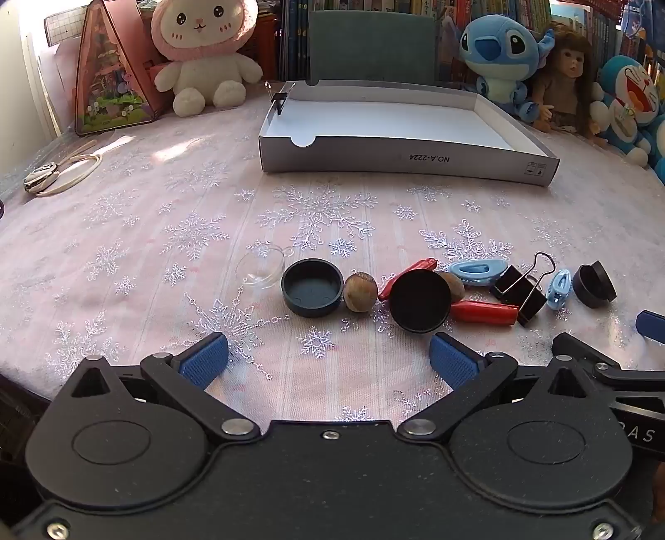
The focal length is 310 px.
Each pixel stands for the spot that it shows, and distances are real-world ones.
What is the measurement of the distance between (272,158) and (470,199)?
172 millimetres

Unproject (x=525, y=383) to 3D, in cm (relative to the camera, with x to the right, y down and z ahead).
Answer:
(6.0, 3.7, 7.6)

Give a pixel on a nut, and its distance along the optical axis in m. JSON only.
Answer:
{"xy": [360, 292], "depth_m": 0.159}

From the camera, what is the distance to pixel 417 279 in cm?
15.7

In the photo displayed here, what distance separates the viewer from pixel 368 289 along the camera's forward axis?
16.0 cm

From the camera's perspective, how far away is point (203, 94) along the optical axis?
0.40 m

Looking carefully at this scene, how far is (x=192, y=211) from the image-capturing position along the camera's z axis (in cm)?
22.6

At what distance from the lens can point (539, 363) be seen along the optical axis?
0.457ft

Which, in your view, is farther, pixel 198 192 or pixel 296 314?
pixel 198 192

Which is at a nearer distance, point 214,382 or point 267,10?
point 214,382

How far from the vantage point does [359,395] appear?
134 millimetres

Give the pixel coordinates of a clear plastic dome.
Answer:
(260, 270)

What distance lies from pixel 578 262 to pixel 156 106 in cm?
58.7

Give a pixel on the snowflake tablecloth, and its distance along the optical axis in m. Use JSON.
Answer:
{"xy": [166, 233], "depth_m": 0.207}

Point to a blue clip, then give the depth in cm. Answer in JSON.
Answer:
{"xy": [478, 270], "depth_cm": 17.6}

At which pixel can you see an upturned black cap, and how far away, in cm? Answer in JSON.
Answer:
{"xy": [312, 287], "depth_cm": 17.2}

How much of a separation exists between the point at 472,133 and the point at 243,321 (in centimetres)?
35.4

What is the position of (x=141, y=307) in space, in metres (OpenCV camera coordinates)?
(-0.115, 0.028, 0.163)

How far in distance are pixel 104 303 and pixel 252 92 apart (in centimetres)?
42.4

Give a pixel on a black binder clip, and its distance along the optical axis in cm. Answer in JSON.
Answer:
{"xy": [522, 293], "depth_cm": 16.1}

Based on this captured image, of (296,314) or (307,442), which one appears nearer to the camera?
(307,442)

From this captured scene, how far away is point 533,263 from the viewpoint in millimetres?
192

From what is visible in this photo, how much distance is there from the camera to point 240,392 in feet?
0.44
